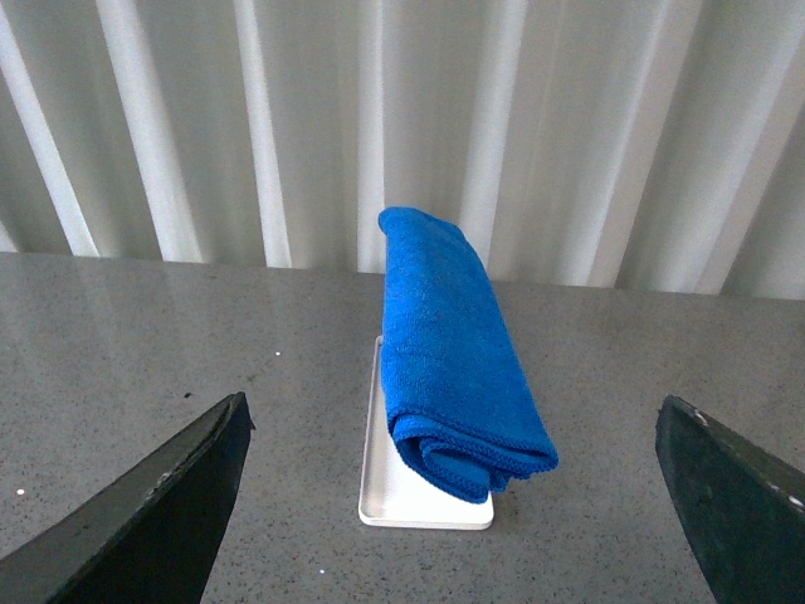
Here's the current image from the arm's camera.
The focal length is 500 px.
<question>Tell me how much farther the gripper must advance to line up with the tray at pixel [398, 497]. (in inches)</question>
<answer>7.9 inches.</answer>
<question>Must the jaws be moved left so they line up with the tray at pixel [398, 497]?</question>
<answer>Yes.</answer>
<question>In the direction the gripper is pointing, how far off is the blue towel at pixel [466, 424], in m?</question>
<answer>0.150 metres.</answer>
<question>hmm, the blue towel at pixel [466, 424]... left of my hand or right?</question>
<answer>Right.</answer>
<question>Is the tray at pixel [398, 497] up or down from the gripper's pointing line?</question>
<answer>Down.</answer>
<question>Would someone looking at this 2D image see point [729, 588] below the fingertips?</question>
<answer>Yes.</answer>
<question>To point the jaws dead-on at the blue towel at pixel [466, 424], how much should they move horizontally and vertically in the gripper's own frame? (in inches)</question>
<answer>Right 1.2 inches; down 5.6 inches.</answer>
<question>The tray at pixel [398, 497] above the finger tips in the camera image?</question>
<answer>No.</answer>
